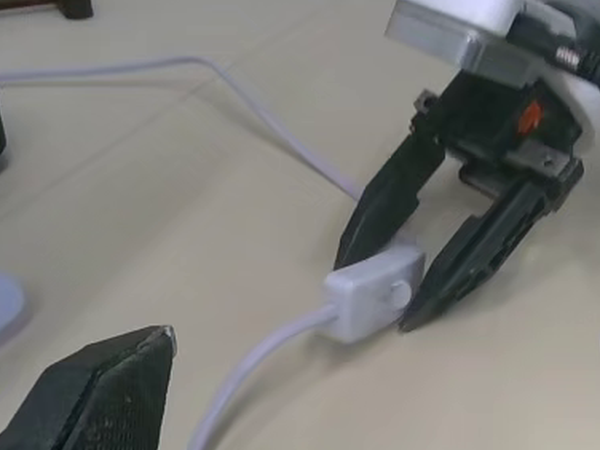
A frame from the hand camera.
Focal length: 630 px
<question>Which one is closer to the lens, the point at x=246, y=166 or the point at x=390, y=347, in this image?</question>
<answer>The point at x=390, y=347</answer>
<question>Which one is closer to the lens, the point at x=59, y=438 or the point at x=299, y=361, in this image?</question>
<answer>The point at x=59, y=438</answer>
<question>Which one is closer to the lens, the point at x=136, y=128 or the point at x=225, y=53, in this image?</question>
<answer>The point at x=136, y=128</answer>
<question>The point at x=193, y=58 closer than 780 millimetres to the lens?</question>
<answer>Yes</answer>
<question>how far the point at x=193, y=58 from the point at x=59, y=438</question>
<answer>403 millimetres</answer>
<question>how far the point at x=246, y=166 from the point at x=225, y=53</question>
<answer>157 millimetres</answer>
